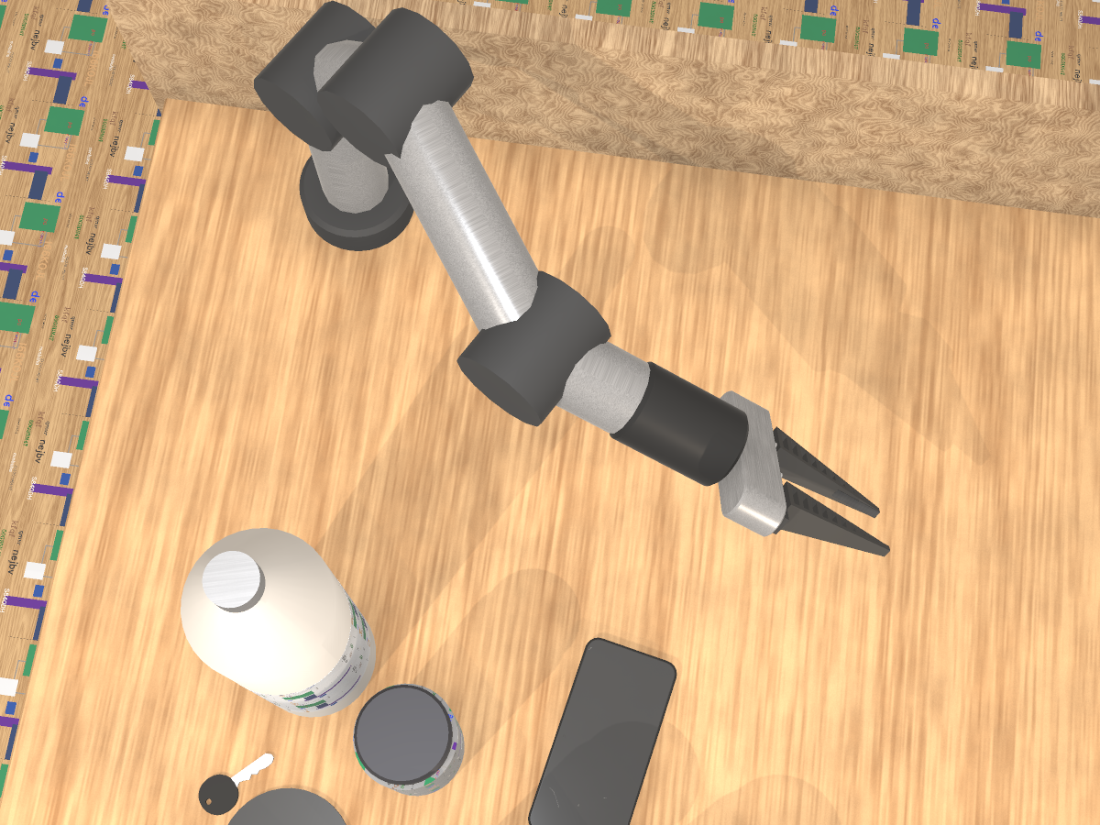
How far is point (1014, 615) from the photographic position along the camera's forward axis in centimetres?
107.6

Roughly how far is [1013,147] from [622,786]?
1.780 ft

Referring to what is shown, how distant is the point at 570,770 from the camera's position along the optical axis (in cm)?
103.2

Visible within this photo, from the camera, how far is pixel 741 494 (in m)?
0.910

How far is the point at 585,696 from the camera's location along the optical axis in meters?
1.047

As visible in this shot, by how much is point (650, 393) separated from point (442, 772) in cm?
27.4

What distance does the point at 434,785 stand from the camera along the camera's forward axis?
3.177 ft

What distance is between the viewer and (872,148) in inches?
43.68

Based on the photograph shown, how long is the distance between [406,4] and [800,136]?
12.16 inches

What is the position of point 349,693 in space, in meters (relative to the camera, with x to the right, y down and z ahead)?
(-0.138, 0.194, 1.014)

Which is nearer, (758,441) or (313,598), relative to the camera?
(313,598)

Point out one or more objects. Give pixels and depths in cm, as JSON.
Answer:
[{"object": "jar", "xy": [408, 740], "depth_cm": 91.8}]

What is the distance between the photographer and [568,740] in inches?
40.88

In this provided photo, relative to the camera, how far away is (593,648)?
3.468ft

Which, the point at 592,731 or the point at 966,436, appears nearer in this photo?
the point at 592,731

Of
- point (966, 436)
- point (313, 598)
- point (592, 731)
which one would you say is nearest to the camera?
point (313, 598)

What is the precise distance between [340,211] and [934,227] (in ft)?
1.530

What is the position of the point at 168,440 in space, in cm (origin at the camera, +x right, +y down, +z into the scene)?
(-28.7, 2.1, 110.6)
